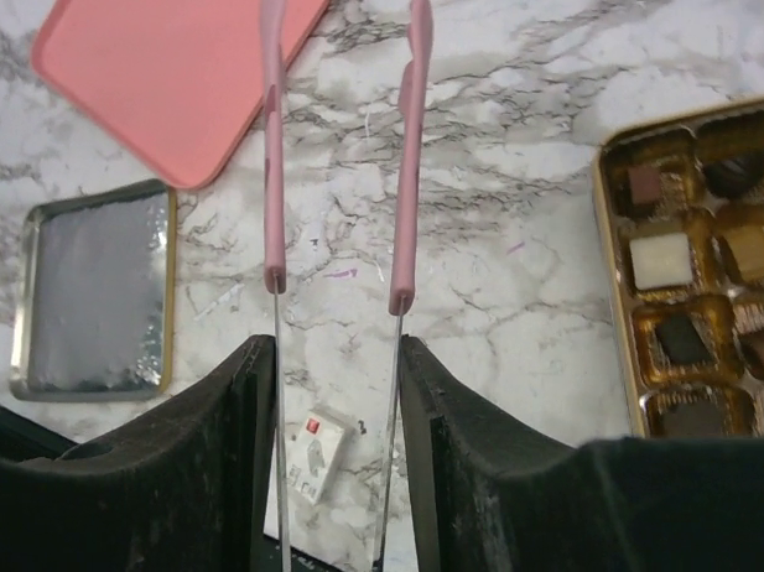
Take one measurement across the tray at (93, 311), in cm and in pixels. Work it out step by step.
Physical span ~ 18.6 cm
Edge pixels: (89, 401), (97, 194)
Apparent span = sqrt((97 - 89)**2 + (401 - 194)**2) = 207 px
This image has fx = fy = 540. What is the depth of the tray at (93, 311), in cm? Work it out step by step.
Depth = focal length * physical span / apparent span = 540 * 18.6 / 207 = 48.5 cm
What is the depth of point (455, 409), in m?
0.091
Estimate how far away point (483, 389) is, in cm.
33.5
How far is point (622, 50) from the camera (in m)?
0.335
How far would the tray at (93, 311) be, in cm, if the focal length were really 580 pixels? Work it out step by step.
Depth = focal length * physical span / apparent span = 580 * 18.6 / 207 = 52.1 cm
